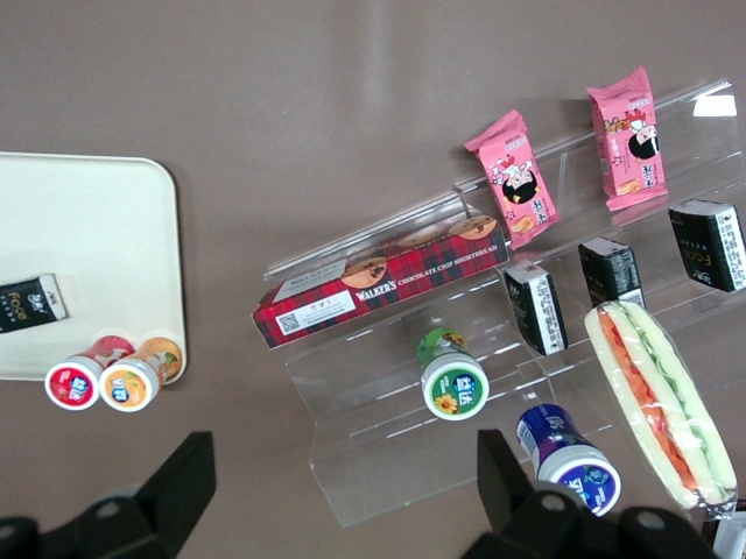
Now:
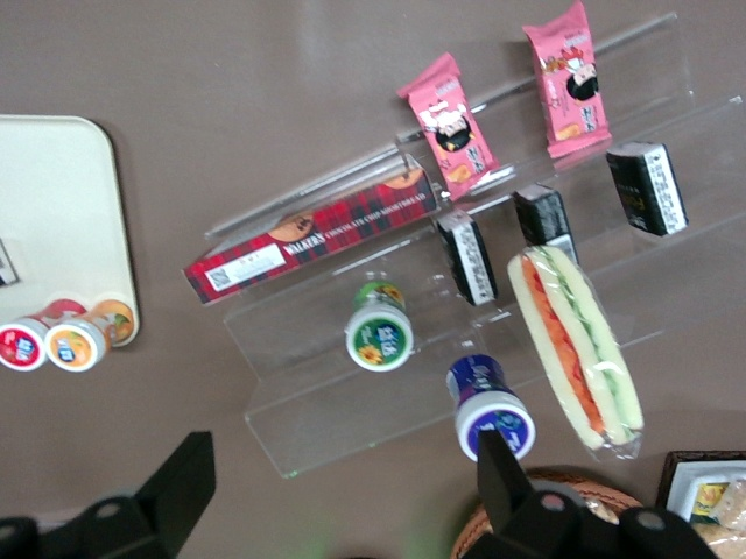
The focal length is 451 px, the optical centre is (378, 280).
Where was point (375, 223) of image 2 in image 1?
[447, 272]
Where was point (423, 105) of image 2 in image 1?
[493, 159]
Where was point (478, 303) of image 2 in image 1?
[549, 353]
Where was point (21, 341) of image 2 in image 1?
[76, 380]
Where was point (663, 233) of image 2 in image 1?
[731, 289]
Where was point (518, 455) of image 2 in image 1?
[605, 510]
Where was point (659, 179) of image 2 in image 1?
[728, 238]
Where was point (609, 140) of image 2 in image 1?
[665, 196]
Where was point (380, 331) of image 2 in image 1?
[459, 381]
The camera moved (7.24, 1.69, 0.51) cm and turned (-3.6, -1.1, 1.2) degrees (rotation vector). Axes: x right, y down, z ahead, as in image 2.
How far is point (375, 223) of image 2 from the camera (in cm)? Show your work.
Same point in image 1: (447, 272)
Lens distortion: small
Without the rotation = (447, 272) rotated by (3.6, 1.1, -1.2) degrees = (456, 242)
Parallax in x = 456 - 375 = 81 px
Pixels from centre = 456 - 378 = 78 px
Depth = (focal length * move right - pixels from centre * move ahead) / parallax = (451 * 7.24 - 78 * 0.51) / 81 = (3265.24 - 39.78) / 81 = 3225.46 / 81 = 39.8 cm
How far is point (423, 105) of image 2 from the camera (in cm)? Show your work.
Same point in image 1: (493, 159)
Lens distortion: small
Without the rotation = (493, 159) rotated by (3.6, 1.1, -1.2) degrees = (502, 125)
Parallax in x = 502 - 423 = 79 px
Pixels from centre = 502 - 378 = 124 px
Depth = (focal length * move right - pixels from centre * move ahead) / parallax = (451 * 7.24 - 124 * 0.51) / 79 = (3265.24 - 63.24) / 79 = 3202 / 79 = 40.5 cm
